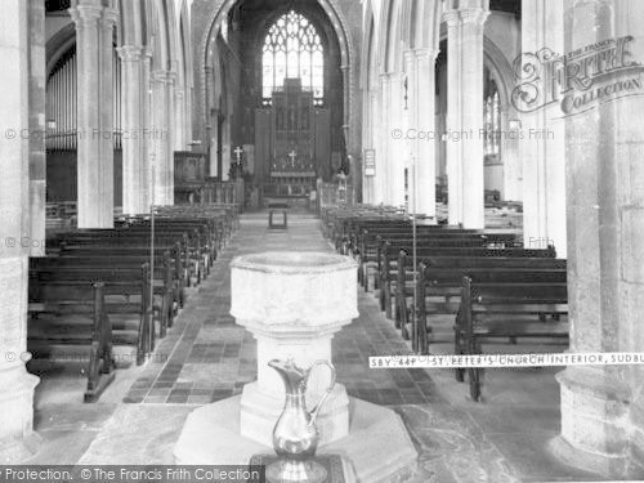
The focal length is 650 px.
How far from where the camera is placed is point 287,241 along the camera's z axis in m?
15.2

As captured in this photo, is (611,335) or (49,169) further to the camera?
(49,169)

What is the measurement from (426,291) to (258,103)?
27595mm

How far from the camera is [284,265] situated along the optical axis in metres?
3.54

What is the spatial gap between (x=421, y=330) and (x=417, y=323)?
0.65 ft

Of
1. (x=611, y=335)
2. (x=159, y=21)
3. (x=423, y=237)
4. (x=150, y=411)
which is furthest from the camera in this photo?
(x=159, y=21)

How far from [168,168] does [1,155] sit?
1574 centimetres

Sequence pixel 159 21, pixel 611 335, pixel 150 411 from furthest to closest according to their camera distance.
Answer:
pixel 159 21 > pixel 150 411 > pixel 611 335

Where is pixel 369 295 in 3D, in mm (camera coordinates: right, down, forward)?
(652, 753, 9033)

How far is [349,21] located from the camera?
2523 cm

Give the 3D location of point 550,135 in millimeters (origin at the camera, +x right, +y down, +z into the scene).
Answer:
(3004, -1389, 8616)

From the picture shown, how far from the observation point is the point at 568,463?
3570 mm

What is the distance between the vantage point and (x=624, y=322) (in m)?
3.61

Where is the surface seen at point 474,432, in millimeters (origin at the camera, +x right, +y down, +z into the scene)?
(944, 1181, 4044)

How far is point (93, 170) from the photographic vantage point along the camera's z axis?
11.9 metres

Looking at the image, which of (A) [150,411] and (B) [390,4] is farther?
(B) [390,4]

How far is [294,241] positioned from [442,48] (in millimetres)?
17570

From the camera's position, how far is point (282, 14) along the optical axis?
32.3 m

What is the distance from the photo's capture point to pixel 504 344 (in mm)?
5686

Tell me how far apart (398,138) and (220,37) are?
12.5 m

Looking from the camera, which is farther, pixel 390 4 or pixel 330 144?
pixel 330 144

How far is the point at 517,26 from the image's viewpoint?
84.4 ft

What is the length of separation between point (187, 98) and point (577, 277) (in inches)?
855
